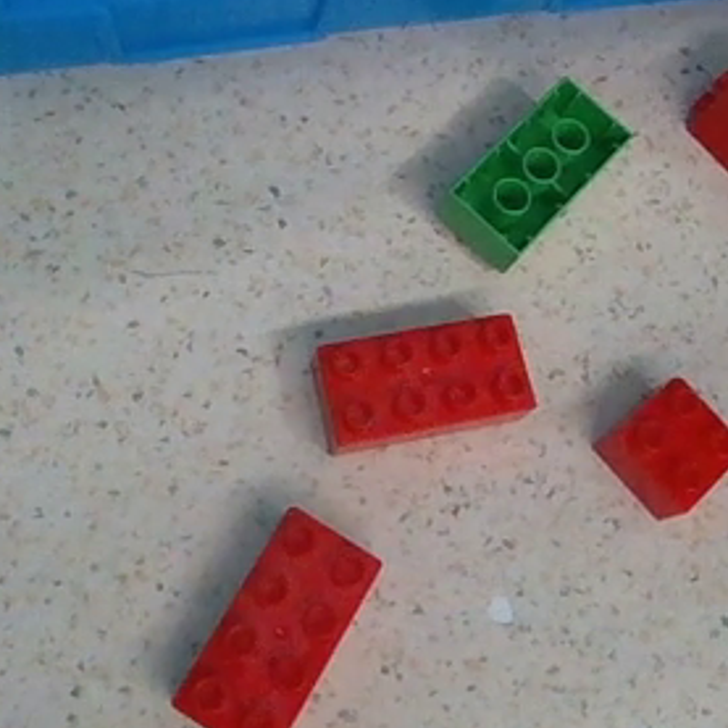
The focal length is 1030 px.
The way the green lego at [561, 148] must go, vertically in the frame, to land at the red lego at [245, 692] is down.
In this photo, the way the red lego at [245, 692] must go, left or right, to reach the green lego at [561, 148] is right.
